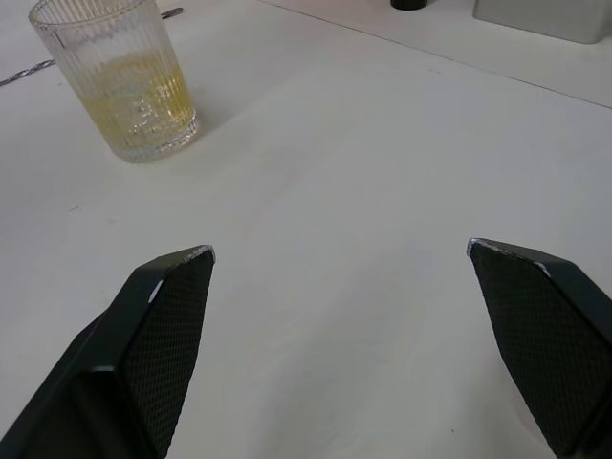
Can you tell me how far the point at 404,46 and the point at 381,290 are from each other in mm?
253

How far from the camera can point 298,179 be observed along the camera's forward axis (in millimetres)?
235

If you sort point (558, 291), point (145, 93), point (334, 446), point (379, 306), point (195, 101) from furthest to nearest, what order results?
point (195, 101) > point (145, 93) > point (379, 306) > point (334, 446) > point (558, 291)

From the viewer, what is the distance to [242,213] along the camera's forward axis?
0.22 m

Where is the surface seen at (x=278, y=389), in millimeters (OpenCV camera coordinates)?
(-10, 68, 151)

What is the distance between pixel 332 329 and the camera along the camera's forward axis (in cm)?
16.7

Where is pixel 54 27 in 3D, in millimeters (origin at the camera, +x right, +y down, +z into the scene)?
(-135, -106, 203)

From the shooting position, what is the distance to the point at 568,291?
6.6cm

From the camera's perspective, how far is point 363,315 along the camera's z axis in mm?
169

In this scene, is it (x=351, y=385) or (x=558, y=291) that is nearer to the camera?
(x=558, y=291)

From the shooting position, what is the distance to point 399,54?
0.32 metres

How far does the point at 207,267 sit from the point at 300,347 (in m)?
0.08

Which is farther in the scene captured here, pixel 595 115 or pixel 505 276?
pixel 595 115

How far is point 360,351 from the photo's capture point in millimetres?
159

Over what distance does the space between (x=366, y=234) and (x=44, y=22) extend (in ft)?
0.74

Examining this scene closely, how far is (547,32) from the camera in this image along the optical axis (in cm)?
31.5

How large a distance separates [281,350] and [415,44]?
296 mm
